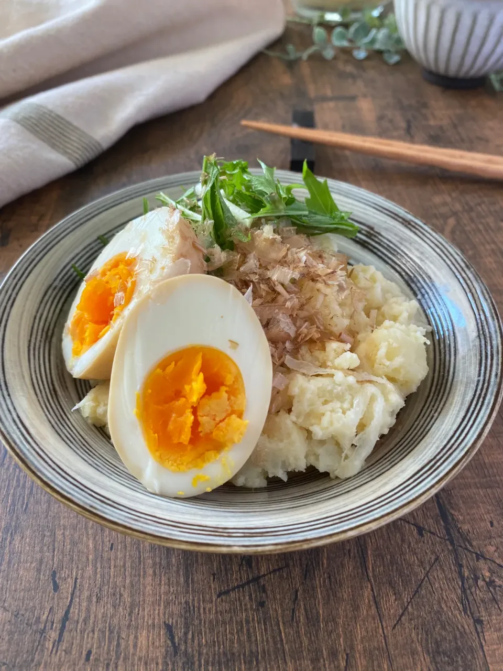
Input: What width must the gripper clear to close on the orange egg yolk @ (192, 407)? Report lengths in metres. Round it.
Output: The orange egg yolk @ (192, 407): about 0.03 m.
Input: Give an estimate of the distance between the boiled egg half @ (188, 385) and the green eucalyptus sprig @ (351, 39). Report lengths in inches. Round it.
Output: About 11 in.
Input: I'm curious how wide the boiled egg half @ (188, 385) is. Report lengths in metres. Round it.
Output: Probably around 0.04 m.
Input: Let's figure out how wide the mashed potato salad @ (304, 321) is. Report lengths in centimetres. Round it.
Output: About 9 cm across.
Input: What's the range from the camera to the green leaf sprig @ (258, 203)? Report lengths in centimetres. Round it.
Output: It's 20 cm away.
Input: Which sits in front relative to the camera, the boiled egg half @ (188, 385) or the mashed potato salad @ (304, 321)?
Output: Closer: the boiled egg half
